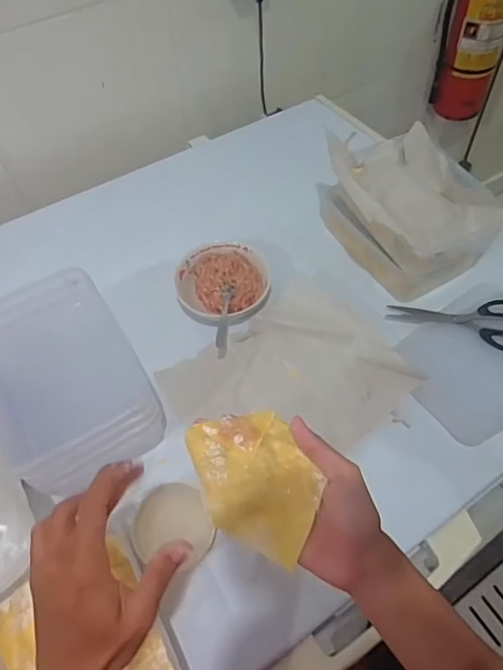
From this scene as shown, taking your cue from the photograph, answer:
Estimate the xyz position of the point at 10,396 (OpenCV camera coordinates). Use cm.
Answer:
(-30.5, 7.6, 61.4)

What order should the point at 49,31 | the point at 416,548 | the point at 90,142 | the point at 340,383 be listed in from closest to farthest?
the point at 416,548 < the point at 340,383 < the point at 49,31 < the point at 90,142

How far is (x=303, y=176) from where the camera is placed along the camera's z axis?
95.3 cm

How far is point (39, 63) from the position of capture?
2.662 feet

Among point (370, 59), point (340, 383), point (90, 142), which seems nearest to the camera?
point (340, 383)

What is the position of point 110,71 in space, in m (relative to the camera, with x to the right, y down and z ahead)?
(-0.274, -0.511, 0.877)

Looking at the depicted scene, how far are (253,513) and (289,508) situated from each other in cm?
2.8

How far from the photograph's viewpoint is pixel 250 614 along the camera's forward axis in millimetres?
547

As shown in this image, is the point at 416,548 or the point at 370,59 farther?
the point at 370,59

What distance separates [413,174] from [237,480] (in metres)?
0.620

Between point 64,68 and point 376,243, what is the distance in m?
0.654

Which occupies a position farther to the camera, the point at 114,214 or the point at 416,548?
the point at 114,214

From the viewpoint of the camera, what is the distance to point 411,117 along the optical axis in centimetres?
144.2

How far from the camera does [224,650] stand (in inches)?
21.07

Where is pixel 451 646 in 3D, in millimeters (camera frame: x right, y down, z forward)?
(141, 218, 361)

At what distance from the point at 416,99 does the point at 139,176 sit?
95.2 centimetres

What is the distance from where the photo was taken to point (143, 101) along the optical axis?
36.98 inches

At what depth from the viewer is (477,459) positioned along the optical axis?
61.4 cm

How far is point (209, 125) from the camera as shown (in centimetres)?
102.7

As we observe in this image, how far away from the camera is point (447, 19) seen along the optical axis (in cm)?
125.5

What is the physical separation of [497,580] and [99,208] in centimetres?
132.7

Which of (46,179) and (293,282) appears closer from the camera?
(293,282)

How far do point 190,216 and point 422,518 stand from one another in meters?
0.694
